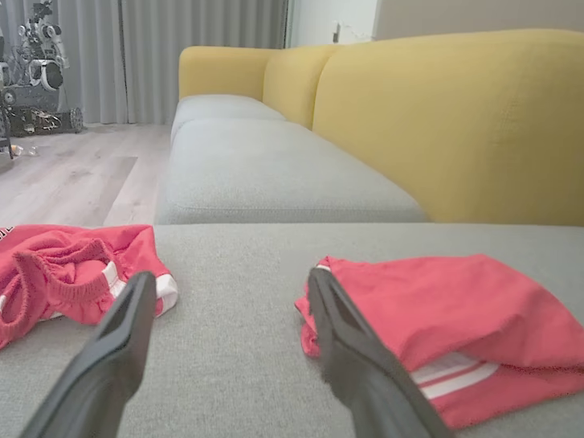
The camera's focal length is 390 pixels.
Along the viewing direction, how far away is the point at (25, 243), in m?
0.352 meters
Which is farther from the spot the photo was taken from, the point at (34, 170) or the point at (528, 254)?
the point at (34, 170)
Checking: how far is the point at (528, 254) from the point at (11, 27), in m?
4.015 meters
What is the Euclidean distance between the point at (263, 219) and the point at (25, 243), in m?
0.469 meters
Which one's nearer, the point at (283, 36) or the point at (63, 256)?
the point at (63, 256)
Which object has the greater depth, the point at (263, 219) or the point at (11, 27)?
the point at (11, 27)
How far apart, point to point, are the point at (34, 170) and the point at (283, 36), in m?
2.558 meters
